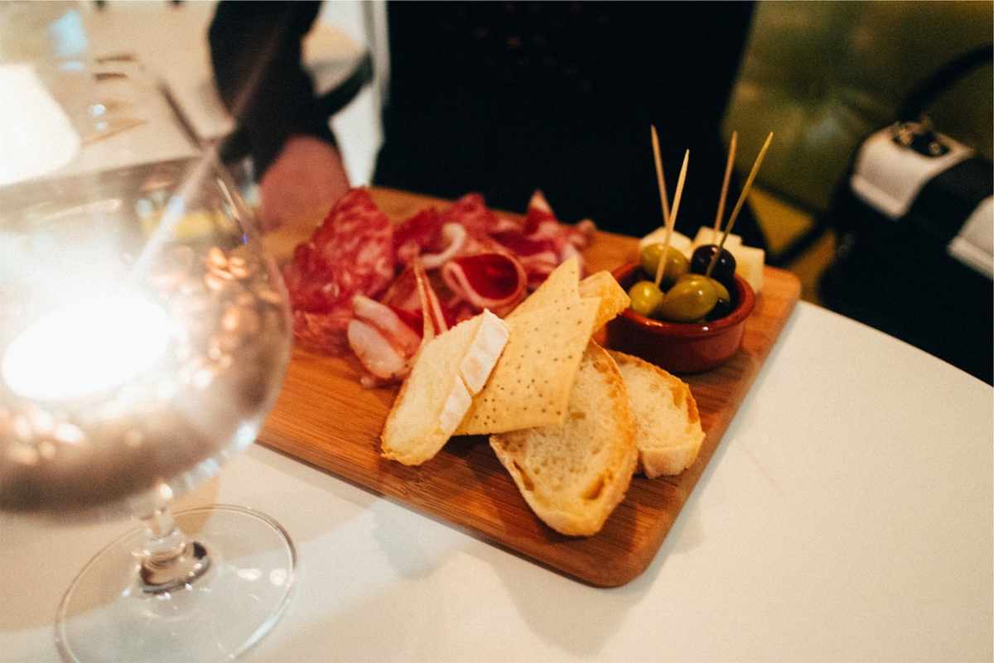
<question>Depth estimate for the bread slice near column 577, row 452, please. (Unit: m)</question>
<answer>0.411</answer>
<question>Depth estimate for the soft white cheese wedge near column 441, row 388, please. (Unit: m)</question>
<answer>0.428</answer>
<question>Depth estimate for the small clay dish near column 680, row 334, please. (Unit: m)</question>
<answer>0.462</answer>
<question>Depth estimate for the wooden skewer near column 740, row 202, please. (Unit: m)</question>
<answer>0.441</answer>
<question>Depth estimate for the cured meat slice near column 339, row 270, please. (Unit: m)</question>
<answer>0.554</answer>
